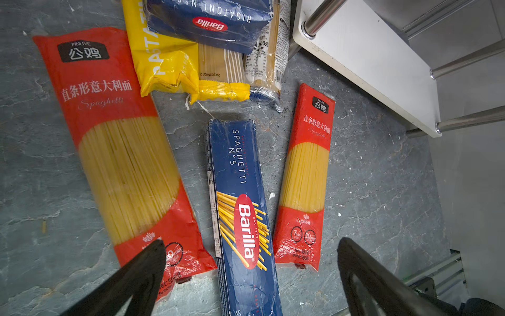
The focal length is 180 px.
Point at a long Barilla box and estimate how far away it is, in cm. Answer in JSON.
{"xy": [242, 232], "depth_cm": 21.7}
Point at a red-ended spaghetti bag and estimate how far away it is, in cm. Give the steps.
Position in the image: (113, 120)
Edges: (78, 31), (174, 282)
Size in the image = sqrt((174 - 78)^2 + (282 - 31)^2) = 269 px
Physical size: about 26.2 cm
Depth = focal length * physical size / size in the image = 180 * 26.2 / 269 = 17.5 cm
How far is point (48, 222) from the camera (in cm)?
17.3
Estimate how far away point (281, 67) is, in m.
0.30
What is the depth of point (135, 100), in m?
0.20
